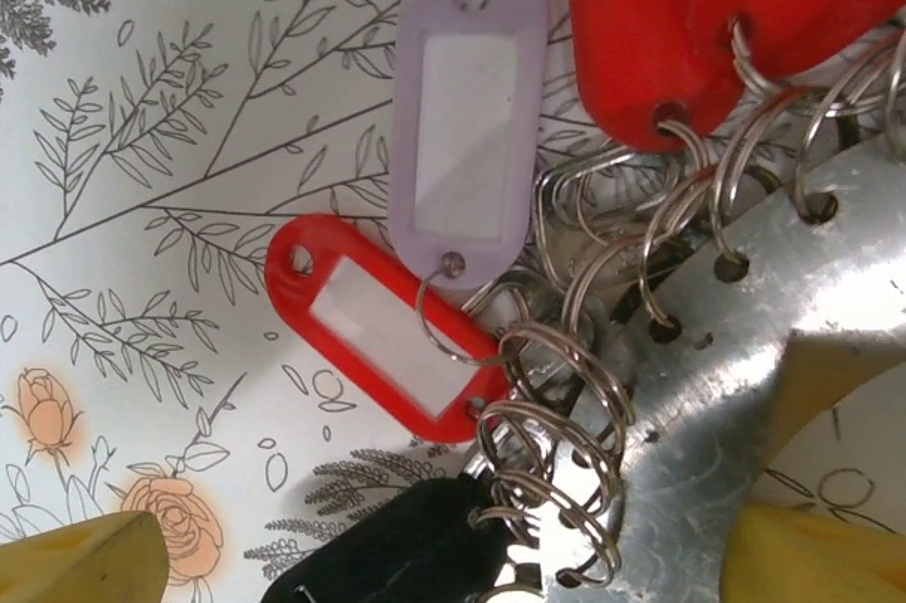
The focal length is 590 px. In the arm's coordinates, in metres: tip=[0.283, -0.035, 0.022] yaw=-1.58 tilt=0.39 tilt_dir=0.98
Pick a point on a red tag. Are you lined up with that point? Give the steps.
Red tag: at (350, 308)
Spot straight below the gripper: (445, 523)
Offset right in the image: about -0.019 m
Offset up in the image: about 0.034 m
Image right, in the arm's axes = (cos(yaw), sin(yaw)) = (cos(-1.58), sin(-1.58)) = (-0.009, -1.000)
Image up, in the arm's axes = (-sin(yaw), cos(yaw)) = (1.000, -0.009)
Move = offset right * image right + offset up * image up = -0.019 * (-0.009, -1.000) + 0.034 * (1.000, -0.009) = (0.034, 0.019) m
Target = tip + move = (0.283, -0.035) + (0.034, 0.019) = (0.317, -0.016) m
Length of the move = sqrt(0.034^2 + 0.019^2) = 0.039 m
Lined up (within 0.02 m)? 0.039 >= 0.02, so no
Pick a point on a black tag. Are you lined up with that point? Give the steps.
Black tag: at (414, 561)
Spot straight below the gripper: (445, 523)
Offset right in the image: about -0.004 m
Offset up in the image: about -0.006 m
Image right, in the arm's axes = (cos(yaw), sin(yaw)) = (cos(-1.58), sin(-1.58)) = (-0.009, -1.000)
Image up, in the arm's axes = (-sin(yaw), cos(yaw)) = (1.000, -0.009)
Move = offset right * image right + offset up * image up = -0.004 * (-0.009, -1.000) + (-0.006) * (1.000, -0.009) = (-0.006, 0.004) m
Target = tip + move = (0.283, -0.035) + (-0.006, 0.004) = (0.277, -0.031) m
Length of the move = sqrt((-0.006)^2 + 0.004^2) = 0.007 m
Lined up (within 0.02 m)? 0.007 < 0.02, so yes
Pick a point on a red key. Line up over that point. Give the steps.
Red key: at (642, 73)
Spot straight below the gripper: (445, 523)
Offset right in the image: about 0.026 m
Offset up in the image: about 0.068 m
Image right, in the arm's axes = (cos(yaw), sin(yaw)) = (cos(-1.58), sin(-1.58)) = (-0.009, -1.000)
Image up, in the arm's axes = (-sin(yaw), cos(yaw)) = (1.000, -0.009)
Move = offset right * image right + offset up * image up = 0.026 * (-0.009, -1.000) + 0.068 * (1.000, -0.009) = (0.068, -0.027) m
Target = tip + move = (0.283, -0.035) + (0.068, -0.027) = (0.351, -0.062) m
Length of the move = sqrt(0.068^2 + (-0.027)^2) = 0.073 m
Lined up already (within 0.02 m)? 0.073 >= 0.02, so no
